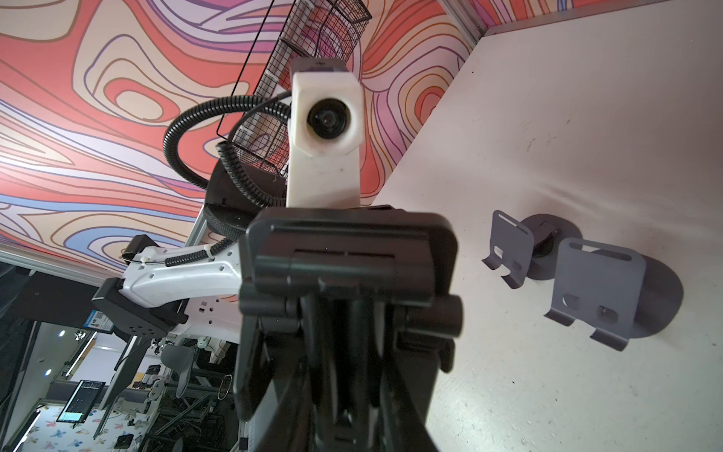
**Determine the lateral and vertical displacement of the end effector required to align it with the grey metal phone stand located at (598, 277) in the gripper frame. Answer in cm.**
Move the gripper 22.7 cm right and 5.4 cm down.

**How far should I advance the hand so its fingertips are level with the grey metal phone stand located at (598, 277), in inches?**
Close to 5.0 in.

